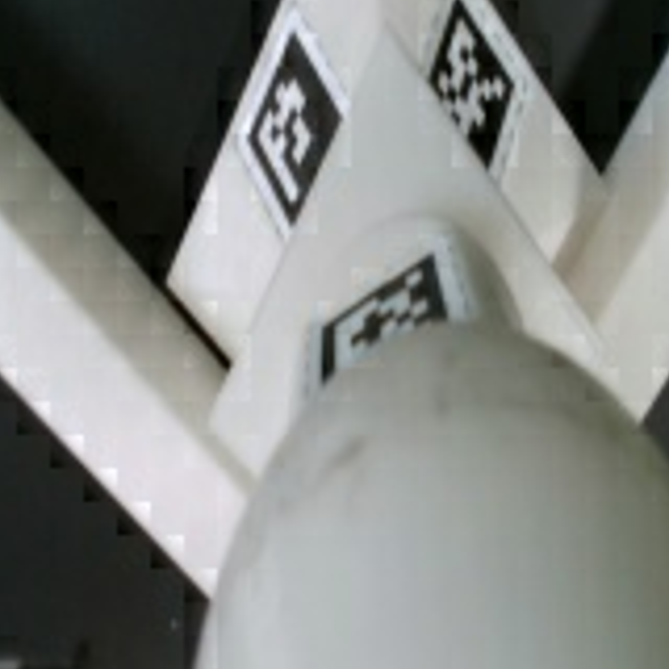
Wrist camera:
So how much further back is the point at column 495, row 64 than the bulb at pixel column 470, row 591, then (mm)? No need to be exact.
approx. 113 mm
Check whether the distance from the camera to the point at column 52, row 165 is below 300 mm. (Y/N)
Y
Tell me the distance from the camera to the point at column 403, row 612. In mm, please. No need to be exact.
approx. 50 mm
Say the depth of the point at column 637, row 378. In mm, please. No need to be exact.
approx. 162 mm
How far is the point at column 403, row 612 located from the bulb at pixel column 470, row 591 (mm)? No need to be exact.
approx. 5 mm
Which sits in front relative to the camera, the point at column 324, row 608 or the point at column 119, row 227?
the point at column 324, row 608
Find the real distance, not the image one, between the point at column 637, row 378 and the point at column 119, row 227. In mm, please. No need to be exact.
approx. 139 mm
